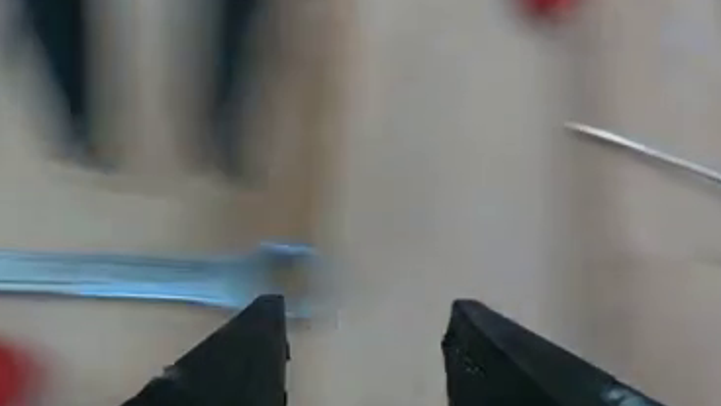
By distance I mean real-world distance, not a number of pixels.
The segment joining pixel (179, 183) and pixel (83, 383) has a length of 2.4 inches.
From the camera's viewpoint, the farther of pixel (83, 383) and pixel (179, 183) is pixel (179, 183).
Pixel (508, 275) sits 7.2 inches from the camera.
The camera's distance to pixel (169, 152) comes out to 7.3 inches.
